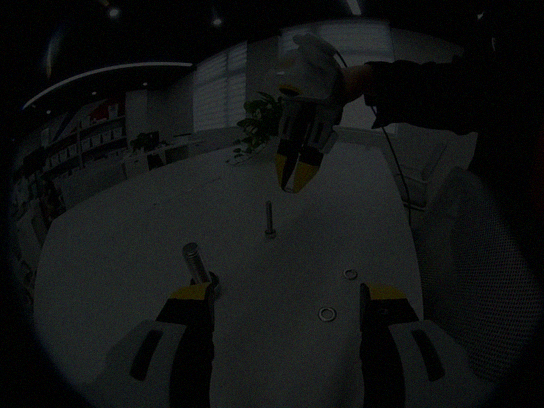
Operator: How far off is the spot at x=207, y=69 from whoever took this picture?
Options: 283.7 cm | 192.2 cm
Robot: 283.7 cm
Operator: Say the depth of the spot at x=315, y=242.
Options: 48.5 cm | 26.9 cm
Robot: 26.9 cm
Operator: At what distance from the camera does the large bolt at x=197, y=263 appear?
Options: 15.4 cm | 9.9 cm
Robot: 15.4 cm
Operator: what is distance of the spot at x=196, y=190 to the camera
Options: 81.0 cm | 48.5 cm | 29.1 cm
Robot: 48.5 cm
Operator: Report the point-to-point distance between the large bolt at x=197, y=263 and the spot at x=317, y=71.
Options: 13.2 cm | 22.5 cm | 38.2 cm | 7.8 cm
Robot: 22.5 cm
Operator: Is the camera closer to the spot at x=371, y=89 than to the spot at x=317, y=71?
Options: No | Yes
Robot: No
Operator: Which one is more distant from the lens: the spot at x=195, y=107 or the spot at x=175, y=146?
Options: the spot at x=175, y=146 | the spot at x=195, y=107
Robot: the spot at x=195, y=107
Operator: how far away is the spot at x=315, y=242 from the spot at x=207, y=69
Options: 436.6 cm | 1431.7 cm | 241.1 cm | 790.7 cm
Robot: 436.6 cm
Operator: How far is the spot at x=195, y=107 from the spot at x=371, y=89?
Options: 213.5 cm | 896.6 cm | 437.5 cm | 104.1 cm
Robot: 437.5 cm
